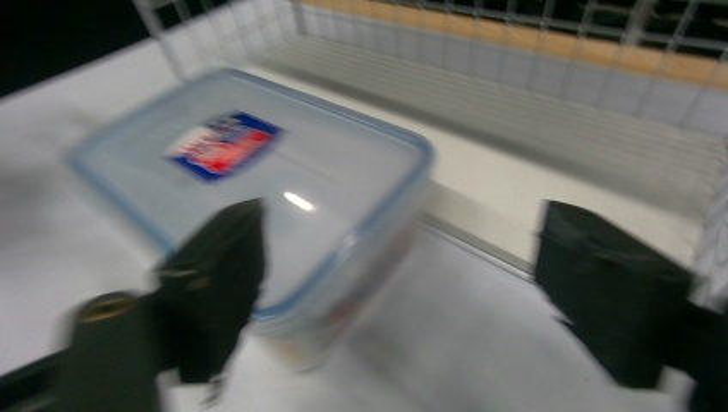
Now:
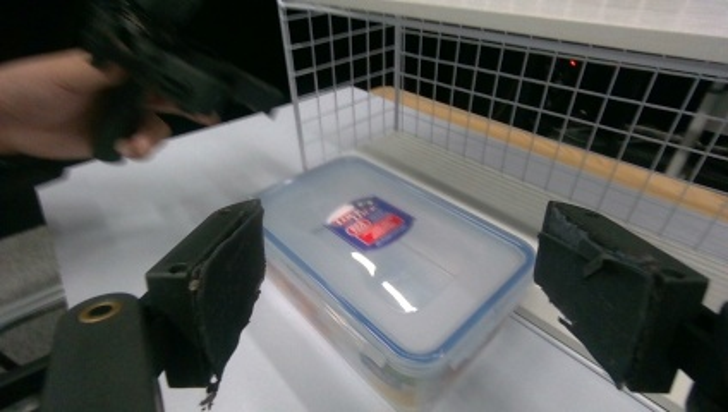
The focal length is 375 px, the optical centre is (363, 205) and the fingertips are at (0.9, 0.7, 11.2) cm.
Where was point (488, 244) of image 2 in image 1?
[377, 146]
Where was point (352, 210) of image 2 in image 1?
[203, 132]
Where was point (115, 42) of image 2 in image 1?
out of view
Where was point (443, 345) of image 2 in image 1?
[299, 289]
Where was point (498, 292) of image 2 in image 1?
[383, 206]
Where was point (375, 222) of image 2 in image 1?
[231, 143]
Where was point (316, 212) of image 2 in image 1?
[160, 142]
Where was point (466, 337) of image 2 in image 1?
[330, 276]
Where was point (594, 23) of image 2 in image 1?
out of view
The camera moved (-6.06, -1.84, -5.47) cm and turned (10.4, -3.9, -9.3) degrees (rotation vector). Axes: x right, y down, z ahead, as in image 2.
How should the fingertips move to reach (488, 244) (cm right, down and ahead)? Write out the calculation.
In image 1: (377, 146)
Lens distortion: small
With the camera's turn undone = (377, 146) rotated by (-10.4, 3.9, 9.3) degrees = (406, 219)
Disparity in x = 406 − 488 = -82 px
Pixels from centre = 406 − 363 = 43 px
Depth = (focal length × move right − pixels from centre × move ahead) / disparity = (375 × (-6.06) − 43 × (-5.47)) / (-82) = (-2272.5 − (-235.21)) / (-82) = -2037.29 / (-82) = 24.8 cm
Right of the camera = (x − centre x) × depth / focal length = (488 − 363) × 24.8 / 375 = 8.3 cm
Down from the camera = (y − centre y) × depth / focal length = (244 − 205) × 24.8 / 375 = 2.6 cm
From the fingertips = (right, down, depth) − fingertips = (8.3, 2.6, 24.8) − (0.9, 0.7, 11.2) = (7.4, 1.9, 13.6) cm
Would closing now pinch that exact spot? no
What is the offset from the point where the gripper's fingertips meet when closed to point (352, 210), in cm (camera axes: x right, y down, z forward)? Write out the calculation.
In image 1: (203, 132)
Lens distortion: small
With the camera's turn undone = (203, 132) rotated by (-10.4, 3.9, 9.3) degrees = (243, 180)
Disparity in x = 243 − 352 = -109 px
Pixels from centre = 243 − 363 = -120 px
Depth = (focal length × move right − pixels from centre × move ahead) / disparity = (375 × (-6.06) − (-120) × (-5.47)) / (-109) = (-2272.5 − 656.4) / (-109) = -2928.9 / (-109) = 26.9 cm
Right of the camera = (x − centre x) × depth / focal length = (352 − 363) × 26.9 / 375 = -0.8 cm
Down from the camera = (y − centre y) × depth / focal length = (210 − 205) × 26.9 / 375 = 0.4 cm
From the fingertips = (right, down, depth) − fingertips = (-0.8, 0.4, 26.9) − (0.9, 0.7, 11.2) = (-1.7, -0.3, 15.7) cm
Would closing now pinch that exact spot? no
